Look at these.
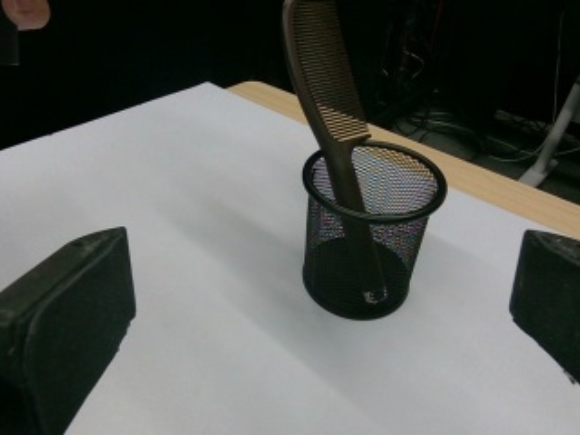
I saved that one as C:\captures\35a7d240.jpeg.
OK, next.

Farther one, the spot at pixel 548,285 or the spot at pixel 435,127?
spot at pixel 435,127
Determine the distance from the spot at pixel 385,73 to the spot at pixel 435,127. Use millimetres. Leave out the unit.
355
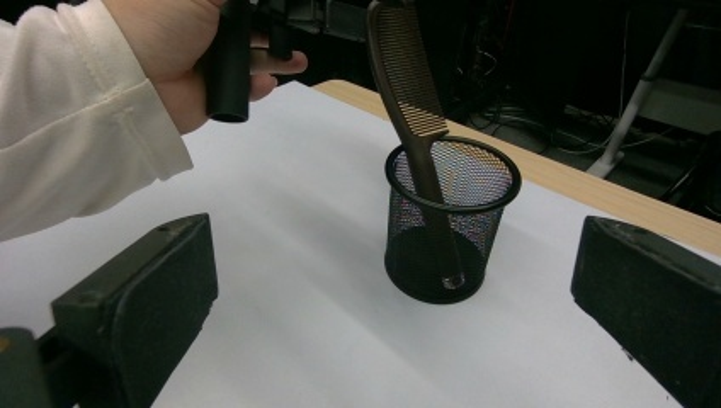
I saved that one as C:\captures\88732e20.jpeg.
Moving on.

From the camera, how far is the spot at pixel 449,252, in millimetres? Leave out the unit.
248
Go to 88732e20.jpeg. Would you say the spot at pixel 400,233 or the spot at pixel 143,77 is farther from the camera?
spot at pixel 400,233
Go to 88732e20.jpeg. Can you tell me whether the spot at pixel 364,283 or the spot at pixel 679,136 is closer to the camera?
spot at pixel 364,283
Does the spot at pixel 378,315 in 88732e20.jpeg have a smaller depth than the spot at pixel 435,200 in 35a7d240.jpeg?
No.
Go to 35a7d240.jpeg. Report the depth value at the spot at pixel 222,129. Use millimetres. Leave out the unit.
500
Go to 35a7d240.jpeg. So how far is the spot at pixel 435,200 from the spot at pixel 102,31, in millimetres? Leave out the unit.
1015
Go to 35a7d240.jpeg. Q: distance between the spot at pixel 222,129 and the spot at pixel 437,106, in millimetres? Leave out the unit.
1770
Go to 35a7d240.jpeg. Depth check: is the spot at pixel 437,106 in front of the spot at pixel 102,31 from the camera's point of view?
No.
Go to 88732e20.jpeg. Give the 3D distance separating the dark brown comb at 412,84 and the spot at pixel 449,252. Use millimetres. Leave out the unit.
123
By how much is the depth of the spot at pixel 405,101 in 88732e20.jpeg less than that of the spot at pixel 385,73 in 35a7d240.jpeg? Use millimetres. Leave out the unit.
1499
